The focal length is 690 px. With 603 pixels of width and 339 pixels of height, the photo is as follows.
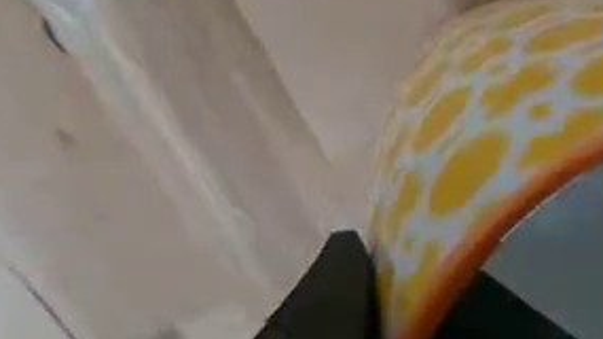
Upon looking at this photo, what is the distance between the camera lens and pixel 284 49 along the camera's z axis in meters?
0.163

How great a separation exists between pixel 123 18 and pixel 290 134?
0.159ft

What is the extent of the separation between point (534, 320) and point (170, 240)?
12.5 cm

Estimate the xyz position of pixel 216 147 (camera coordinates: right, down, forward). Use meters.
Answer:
(-0.021, -0.006, 0.173)

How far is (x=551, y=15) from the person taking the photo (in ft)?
0.376

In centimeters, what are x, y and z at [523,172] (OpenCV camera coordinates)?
(2.3, 0.0, 7.1)

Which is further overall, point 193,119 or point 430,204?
point 193,119

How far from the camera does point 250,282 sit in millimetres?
186

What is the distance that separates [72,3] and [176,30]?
2.5 cm

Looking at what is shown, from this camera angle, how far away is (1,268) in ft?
0.623

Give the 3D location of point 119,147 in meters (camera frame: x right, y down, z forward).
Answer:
(-0.046, -0.006, 0.175)

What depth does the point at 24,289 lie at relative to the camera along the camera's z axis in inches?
7.54

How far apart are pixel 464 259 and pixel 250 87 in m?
0.105

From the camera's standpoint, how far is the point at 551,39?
0.101 metres

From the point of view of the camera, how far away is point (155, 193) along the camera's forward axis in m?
0.179

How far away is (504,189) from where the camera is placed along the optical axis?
71mm

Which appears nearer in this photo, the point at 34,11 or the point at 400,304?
the point at 400,304

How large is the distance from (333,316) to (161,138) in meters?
0.109

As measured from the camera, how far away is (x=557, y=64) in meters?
0.089

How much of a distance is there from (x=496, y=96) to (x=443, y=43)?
5.2 cm

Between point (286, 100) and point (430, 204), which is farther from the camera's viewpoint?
point (286, 100)
